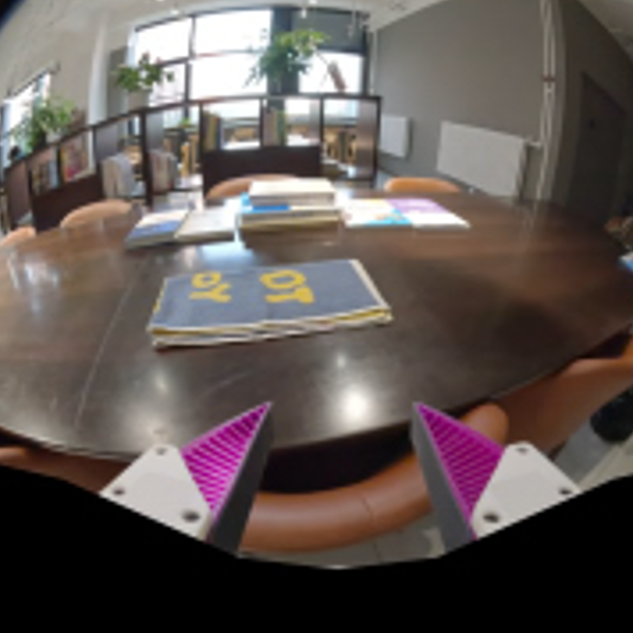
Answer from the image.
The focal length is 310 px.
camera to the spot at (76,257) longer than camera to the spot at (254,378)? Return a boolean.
true
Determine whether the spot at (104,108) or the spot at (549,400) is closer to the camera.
The spot at (549,400) is in front.
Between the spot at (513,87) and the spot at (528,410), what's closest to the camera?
The spot at (528,410) is closer.
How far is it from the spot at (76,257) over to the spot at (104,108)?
Around 233.7 inches.
